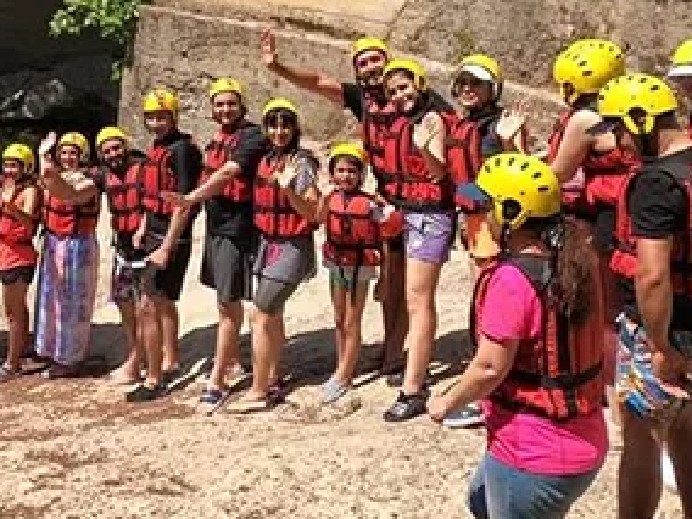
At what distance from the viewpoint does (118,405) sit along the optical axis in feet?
23.9

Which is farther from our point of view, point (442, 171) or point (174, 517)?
point (442, 171)

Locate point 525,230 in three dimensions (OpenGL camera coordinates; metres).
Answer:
(0.53, 0.10, -3.73)

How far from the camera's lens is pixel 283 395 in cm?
700

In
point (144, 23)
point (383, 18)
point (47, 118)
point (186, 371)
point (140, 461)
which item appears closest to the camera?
point (140, 461)

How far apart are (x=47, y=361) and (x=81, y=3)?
29.5ft

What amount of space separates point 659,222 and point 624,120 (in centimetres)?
58

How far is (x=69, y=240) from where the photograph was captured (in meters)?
7.43

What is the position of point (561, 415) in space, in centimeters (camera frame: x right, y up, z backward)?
(62, -46, -373)

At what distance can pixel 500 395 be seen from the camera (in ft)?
12.4

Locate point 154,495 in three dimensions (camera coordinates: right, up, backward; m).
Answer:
(-0.90, -1.10, -5.43)

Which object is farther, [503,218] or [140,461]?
[140,461]

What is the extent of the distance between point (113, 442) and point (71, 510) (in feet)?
3.41

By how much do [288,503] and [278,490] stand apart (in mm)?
125

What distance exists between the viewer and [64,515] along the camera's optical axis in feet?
17.3

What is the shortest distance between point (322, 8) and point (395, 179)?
5956 millimetres

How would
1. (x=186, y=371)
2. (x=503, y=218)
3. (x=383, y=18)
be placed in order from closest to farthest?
(x=503, y=218)
(x=186, y=371)
(x=383, y=18)

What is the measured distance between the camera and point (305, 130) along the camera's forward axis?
482 inches

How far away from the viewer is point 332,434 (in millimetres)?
6110

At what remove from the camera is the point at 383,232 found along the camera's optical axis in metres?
6.64

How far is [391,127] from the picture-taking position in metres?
6.49

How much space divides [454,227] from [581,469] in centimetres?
304

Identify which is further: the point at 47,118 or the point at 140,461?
the point at 47,118
